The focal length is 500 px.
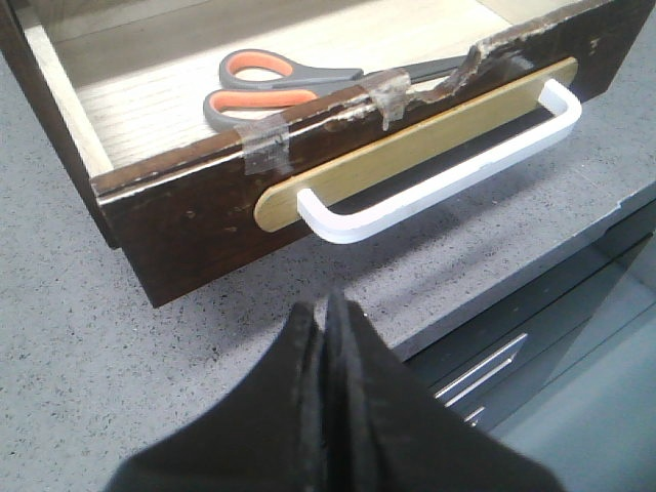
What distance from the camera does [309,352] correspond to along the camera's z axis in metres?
0.095

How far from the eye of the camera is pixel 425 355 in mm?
390

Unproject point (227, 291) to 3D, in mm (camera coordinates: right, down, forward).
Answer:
(-74, 50, 364)

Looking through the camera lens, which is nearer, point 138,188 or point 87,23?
point 138,188

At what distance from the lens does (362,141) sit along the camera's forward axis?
223 mm

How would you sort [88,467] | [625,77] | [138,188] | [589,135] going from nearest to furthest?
[138,188] → [88,467] → [589,135] → [625,77]

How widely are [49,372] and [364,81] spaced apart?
27.4cm

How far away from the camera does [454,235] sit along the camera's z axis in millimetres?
393

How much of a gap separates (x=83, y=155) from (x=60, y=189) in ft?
0.892

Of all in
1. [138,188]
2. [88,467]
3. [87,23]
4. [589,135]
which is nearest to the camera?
[138,188]

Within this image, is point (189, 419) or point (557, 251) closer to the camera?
point (189, 419)

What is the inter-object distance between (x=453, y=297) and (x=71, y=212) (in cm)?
31.3

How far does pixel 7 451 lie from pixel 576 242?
1.368 ft

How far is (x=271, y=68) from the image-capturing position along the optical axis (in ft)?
1.127

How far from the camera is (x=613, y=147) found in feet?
1.479

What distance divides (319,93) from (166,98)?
9.8 centimetres

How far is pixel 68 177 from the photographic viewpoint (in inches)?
17.43

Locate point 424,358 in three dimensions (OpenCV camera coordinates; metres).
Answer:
(0.075, 0.105, 0.392)

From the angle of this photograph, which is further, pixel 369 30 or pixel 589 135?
pixel 589 135

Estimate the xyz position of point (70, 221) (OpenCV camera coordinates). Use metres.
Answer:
(-0.209, -0.001, 0.410)

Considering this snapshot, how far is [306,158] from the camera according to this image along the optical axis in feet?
0.695

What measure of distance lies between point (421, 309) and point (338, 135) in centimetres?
18.2

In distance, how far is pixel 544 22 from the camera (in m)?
0.249
